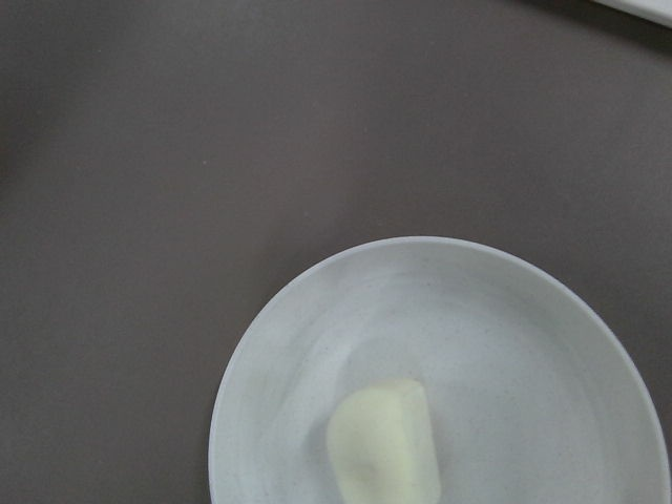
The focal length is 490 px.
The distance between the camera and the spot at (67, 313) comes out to 0.309 m.
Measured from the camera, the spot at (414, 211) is 0.264 m away.
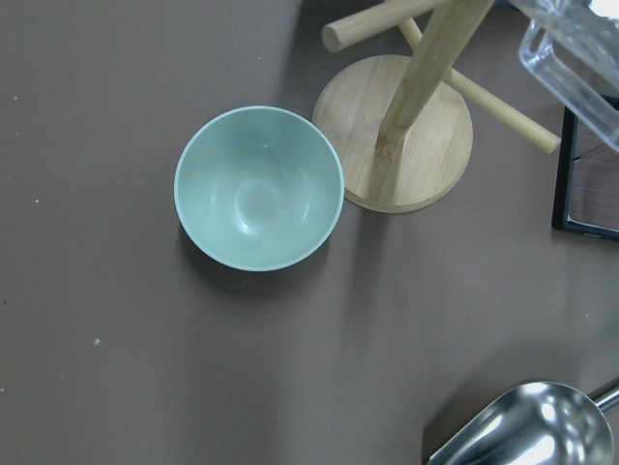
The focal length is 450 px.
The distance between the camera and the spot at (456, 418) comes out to 0.392 m.
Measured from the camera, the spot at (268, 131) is 0.383 m away.
